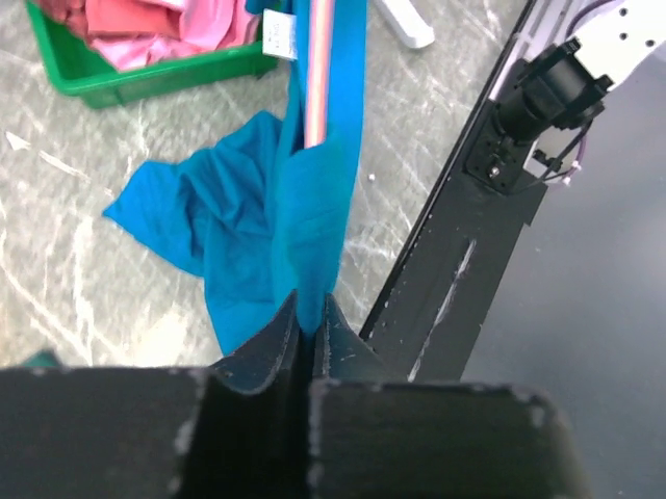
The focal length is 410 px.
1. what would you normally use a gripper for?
grabbing and holding things
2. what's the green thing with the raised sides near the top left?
a green plastic bin
3. I'd like to know which is nearer the camera: the surface at (x=60, y=187) or the spot at pixel (x=312, y=239). Answer in JSON.
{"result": "spot at pixel (x=312, y=239)"}
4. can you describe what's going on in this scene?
a dark gripper is holding a bunched-up blue cloth over a marble-patterned table. a green bin with pink and red fabric sits at the top left, and some black robot hardware with cables is off to the right by the table edge. beyond the edge there's a plain grey surface.
